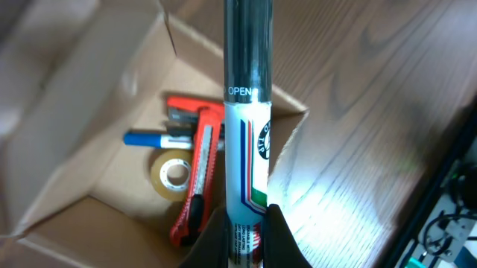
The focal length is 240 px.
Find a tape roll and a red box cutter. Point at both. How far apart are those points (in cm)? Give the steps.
Tape roll: pixel (176, 157), depth: about 26.6 cm
Red box cutter: pixel (192, 219), depth: about 25.8 cm
Difference in the image plane: about 6.8 cm
Depth difference = 26.6 - 25.8 = 0.8 cm
Straight-line distance = sqrt(difference in the image plane^2 + depth difference^2) = sqrt(6.8^2 + 0.8^2) = 6.8 cm
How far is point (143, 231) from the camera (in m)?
0.26
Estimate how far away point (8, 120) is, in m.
0.25
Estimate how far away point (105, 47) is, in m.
0.21
